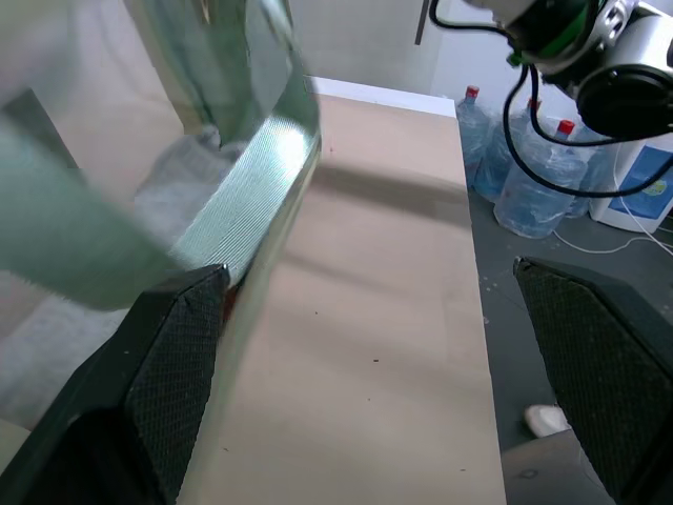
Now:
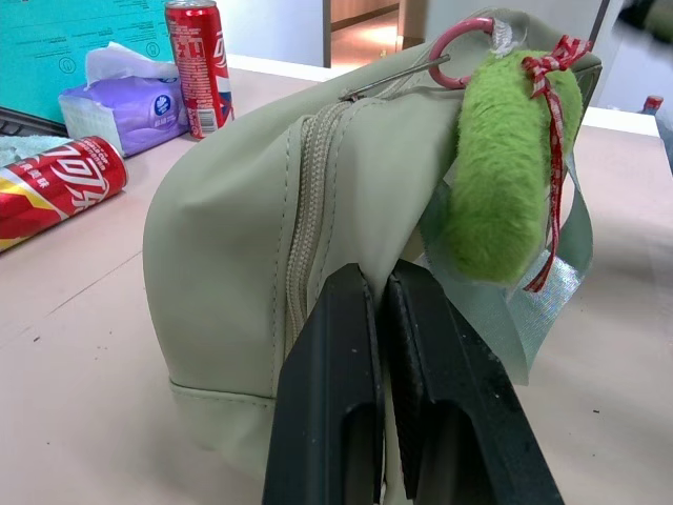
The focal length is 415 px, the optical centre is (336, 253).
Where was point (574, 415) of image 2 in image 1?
[347, 362]
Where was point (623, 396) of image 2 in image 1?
[390, 338]
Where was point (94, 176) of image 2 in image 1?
out of view
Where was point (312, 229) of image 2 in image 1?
out of view
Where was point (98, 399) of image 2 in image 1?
out of view
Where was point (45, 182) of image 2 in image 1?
out of view
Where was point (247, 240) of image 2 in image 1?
out of view
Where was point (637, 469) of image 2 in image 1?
[392, 398]
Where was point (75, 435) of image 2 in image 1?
out of view
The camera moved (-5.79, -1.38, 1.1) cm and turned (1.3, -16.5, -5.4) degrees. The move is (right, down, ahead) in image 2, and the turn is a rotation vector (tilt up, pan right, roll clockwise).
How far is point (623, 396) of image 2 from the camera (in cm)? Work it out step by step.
Match in image 1: (390, 338)
Lens distortion: small
Corrected for the turn = (390, 338) rotated by (-1.3, 16.5, 5.4) degrees = (511, 366)
Parallax in x = 511 - 623 = -112 px
Pixels from centre = 511 - 336 = 175 px
Depth = (focal length * move right - pixels from centre * move ahead) / parallax = (415 * (-5.79) - 175 * 1.1) / (-112) = (-2402.85 - 192.5) / (-112) = -2595.35 / (-112) = 23.2 cm
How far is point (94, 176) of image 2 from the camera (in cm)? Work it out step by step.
Match in image 1: out of view, so can't triangulate
Estimated depth: about 34.6 cm
